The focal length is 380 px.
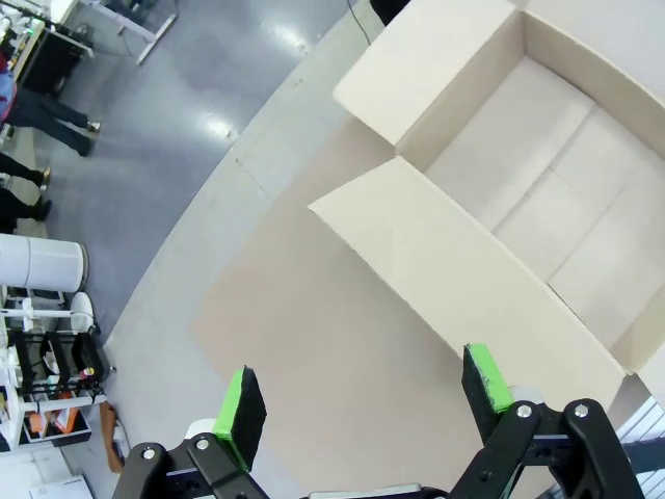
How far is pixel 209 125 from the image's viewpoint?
6.521ft

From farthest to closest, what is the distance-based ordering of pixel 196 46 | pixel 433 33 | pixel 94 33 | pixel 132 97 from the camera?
pixel 94 33
pixel 132 97
pixel 196 46
pixel 433 33

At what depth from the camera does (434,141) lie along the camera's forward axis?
0.449 metres

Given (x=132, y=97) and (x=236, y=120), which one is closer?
(x=236, y=120)

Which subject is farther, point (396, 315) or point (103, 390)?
point (103, 390)

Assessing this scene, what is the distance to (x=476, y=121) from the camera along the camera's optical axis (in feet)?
1.518

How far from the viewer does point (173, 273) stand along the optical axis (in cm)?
197.9

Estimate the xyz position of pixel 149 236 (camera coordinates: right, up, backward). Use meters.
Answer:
(-1.118, 0.111, -2.128)

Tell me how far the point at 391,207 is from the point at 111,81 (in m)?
3.468

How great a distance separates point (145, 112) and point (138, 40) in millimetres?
991

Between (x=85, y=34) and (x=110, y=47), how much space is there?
3.340 feet

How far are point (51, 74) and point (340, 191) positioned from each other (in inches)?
195.87

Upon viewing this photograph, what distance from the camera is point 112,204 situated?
2.395m

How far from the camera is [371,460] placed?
1.597 feet

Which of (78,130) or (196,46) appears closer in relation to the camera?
(196,46)

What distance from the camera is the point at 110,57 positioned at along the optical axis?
2865mm

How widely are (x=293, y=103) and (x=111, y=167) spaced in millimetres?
1667

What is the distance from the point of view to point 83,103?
298.2cm

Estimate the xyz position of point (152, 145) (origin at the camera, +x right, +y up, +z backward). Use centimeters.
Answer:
(-118.8, 72.7, -223.6)

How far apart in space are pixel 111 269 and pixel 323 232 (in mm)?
2313

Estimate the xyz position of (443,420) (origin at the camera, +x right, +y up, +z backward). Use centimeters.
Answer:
(14.8, -21.9, -45.0)

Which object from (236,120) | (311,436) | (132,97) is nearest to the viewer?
(311,436)

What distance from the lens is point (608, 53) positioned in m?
0.299
